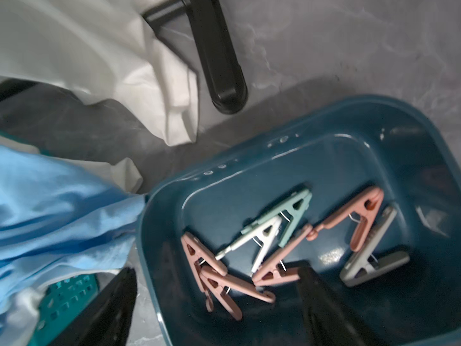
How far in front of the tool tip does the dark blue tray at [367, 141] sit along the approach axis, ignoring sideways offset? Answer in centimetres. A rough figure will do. 13 cm.
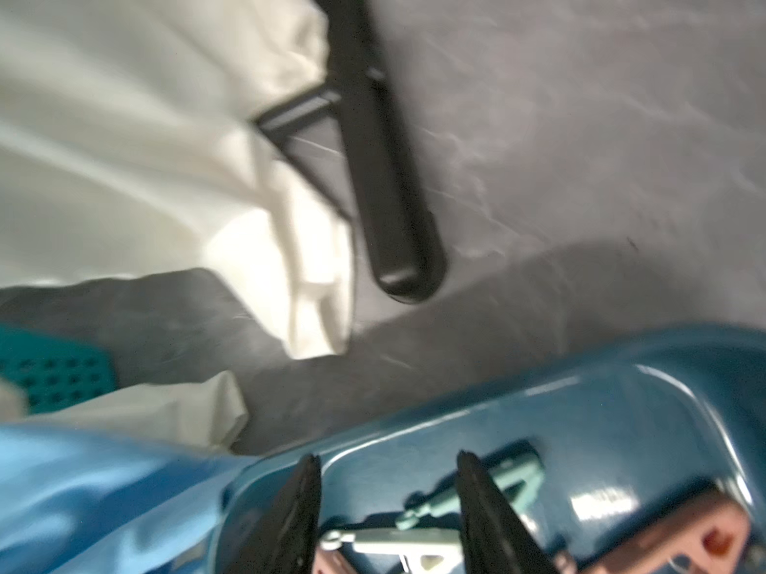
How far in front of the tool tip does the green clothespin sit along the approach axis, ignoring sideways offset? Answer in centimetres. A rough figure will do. 4 cm.
